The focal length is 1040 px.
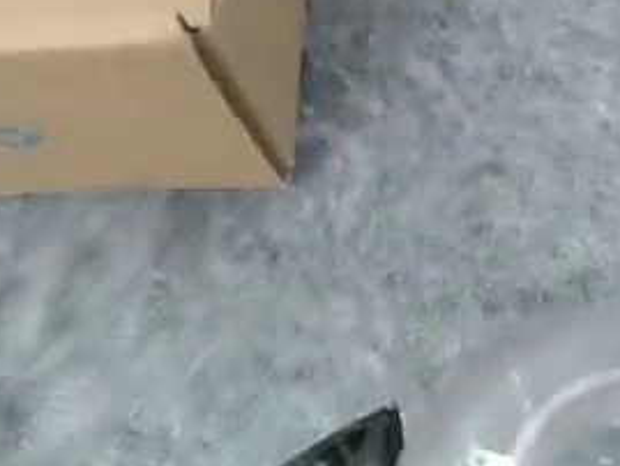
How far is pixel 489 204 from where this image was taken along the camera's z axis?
19.1 cm

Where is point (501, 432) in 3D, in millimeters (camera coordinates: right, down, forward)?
(22, 23, 119)

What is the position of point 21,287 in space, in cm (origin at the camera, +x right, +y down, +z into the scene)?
(-5.3, 1.0, 20.7)

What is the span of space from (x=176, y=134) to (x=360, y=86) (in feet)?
0.152

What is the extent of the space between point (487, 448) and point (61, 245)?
0.373 feet

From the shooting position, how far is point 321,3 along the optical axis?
0.216m

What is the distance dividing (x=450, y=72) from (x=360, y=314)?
5.2 centimetres

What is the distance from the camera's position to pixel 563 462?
0.117 meters

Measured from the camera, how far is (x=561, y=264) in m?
0.184

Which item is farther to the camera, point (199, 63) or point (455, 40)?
point (455, 40)

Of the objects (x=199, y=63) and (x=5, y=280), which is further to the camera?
(x=5, y=280)

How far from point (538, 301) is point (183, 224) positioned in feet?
0.226

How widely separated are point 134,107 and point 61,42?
1.8cm

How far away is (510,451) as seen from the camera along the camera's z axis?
0.387ft

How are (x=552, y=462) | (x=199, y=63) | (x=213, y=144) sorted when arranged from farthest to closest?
(x=213, y=144) > (x=199, y=63) > (x=552, y=462)

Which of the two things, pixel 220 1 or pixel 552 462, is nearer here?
pixel 552 462

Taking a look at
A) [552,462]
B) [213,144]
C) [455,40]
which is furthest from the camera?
[455,40]

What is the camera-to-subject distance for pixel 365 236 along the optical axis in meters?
0.195

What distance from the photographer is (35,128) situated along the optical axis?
0.175 metres

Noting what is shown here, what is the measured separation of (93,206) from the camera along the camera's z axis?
0.687 ft

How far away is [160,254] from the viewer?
203 mm

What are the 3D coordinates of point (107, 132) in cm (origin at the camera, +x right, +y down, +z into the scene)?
(-3.2, -1.6, 17.5)
